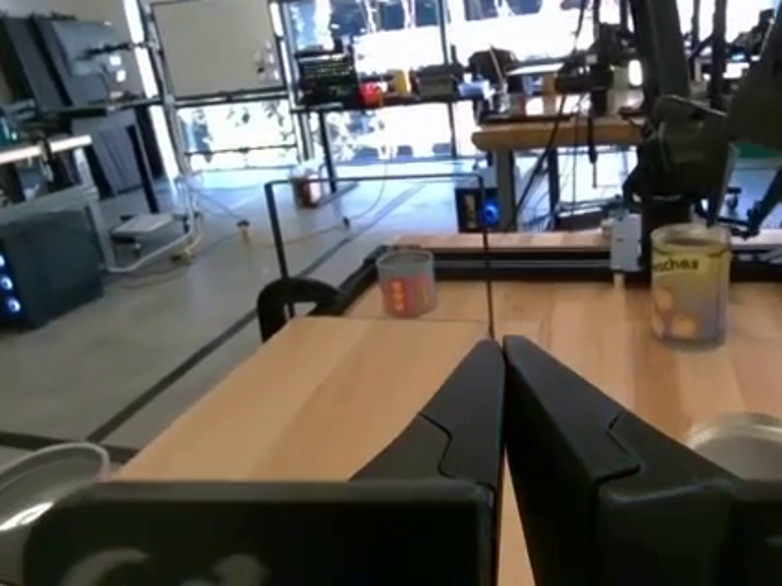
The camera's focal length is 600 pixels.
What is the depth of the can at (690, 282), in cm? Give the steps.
Real size ≈ 10.5 cm
Endpoints: (690, 224), (690, 342)
Apparent size = 342 - 224 = 118 px
Depth = focal length × real size / apparent size = 600 × 10.5 / 118 = 53.4 cm
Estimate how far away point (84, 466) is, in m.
0.292
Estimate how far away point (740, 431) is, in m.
0.270
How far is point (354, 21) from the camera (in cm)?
403.3
